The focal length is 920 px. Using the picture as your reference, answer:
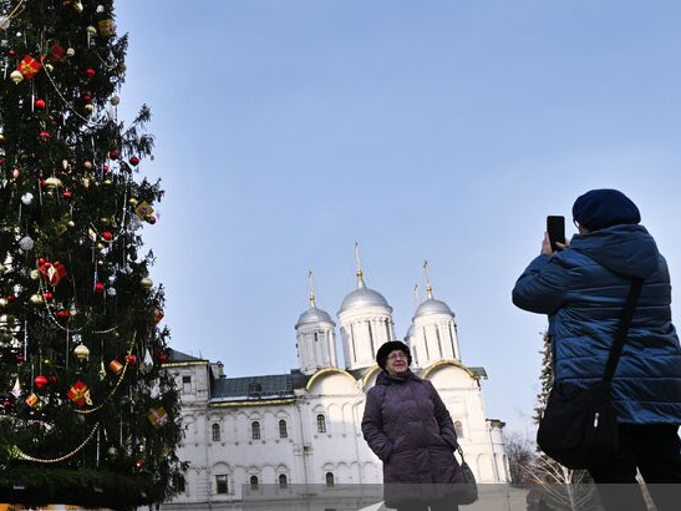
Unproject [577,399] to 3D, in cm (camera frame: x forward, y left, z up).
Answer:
(441, -102, -63)

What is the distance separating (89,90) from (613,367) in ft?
36.2

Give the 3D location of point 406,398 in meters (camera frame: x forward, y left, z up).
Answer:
(6.25, -0.39, -0.92)

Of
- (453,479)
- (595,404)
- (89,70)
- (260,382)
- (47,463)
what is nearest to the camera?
(595,404)

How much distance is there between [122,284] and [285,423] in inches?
1667

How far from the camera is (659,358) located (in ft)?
14.7

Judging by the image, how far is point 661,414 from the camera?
443 centimetres

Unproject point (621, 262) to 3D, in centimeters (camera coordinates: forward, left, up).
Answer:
(442, -122, -2)

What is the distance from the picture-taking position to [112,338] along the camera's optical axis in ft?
39.6

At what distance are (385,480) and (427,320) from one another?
56710 millimetres

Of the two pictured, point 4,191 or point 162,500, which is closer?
point 4,191

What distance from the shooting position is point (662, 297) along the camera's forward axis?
4.54 m

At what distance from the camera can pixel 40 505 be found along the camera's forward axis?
445 inches

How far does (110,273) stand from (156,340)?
1203 millimetres

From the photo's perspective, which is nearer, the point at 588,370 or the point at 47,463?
the point at 588,370

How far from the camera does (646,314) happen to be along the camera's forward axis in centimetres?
449

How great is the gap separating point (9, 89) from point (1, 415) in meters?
4.67

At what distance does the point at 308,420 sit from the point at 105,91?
42.3 m

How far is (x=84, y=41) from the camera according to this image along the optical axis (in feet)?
45.3

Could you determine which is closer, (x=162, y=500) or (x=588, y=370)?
(x=588, y=370)

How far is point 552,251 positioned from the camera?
15.7 ft

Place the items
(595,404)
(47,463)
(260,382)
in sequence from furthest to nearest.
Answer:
1. (260,382)
2. (47,463)
3. (595,404)

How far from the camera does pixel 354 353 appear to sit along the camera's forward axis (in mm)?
62203
